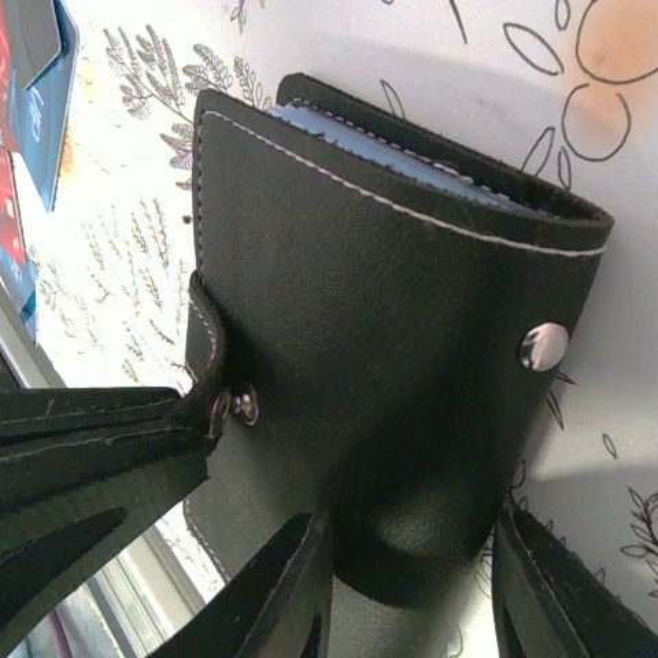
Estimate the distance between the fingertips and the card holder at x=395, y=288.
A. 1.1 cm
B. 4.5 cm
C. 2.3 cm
B. 4.5 cm
